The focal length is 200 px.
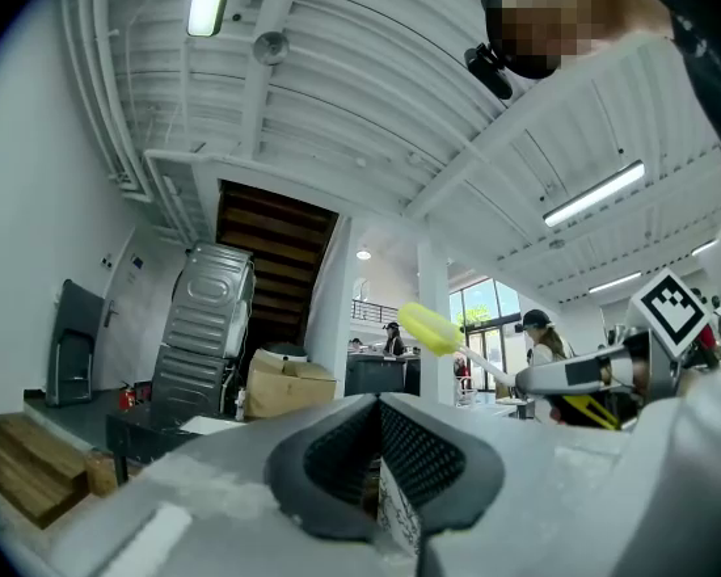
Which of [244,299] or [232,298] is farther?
[244,299]

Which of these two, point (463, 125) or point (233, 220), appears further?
point (233, 220)

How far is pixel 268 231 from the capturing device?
6.883 feet

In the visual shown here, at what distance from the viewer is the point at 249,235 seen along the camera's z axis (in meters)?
2.117

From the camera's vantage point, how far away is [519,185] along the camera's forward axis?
4.818 ft

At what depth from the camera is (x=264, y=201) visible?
1.842 meters

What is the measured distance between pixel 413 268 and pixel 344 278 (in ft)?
10.191

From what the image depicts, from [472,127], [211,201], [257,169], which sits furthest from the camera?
[211,201]

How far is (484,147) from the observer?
3.811ft

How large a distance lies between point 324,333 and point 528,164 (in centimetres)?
249.9

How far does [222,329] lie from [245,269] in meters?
0.489

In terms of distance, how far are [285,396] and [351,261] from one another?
121.0cm

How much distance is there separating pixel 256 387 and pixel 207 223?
82.85 inches

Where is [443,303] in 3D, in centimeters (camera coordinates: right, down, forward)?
(78.5, 14.1, 177.6)

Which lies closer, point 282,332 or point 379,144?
point 379,144

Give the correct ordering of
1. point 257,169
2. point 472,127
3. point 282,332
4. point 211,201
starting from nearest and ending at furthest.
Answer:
point 472,127
point 257,169
point 211,201
point 282,332

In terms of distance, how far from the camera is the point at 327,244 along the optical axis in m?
2.332

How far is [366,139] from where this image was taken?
1402mm

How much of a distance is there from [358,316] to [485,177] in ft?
12.951

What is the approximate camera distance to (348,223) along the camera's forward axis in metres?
2.046

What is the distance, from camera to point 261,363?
1.376m

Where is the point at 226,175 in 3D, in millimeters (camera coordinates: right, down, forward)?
(-1214, -1022, 1472)

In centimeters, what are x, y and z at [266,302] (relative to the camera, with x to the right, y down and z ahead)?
(-130.9, 18.8, 263.6)
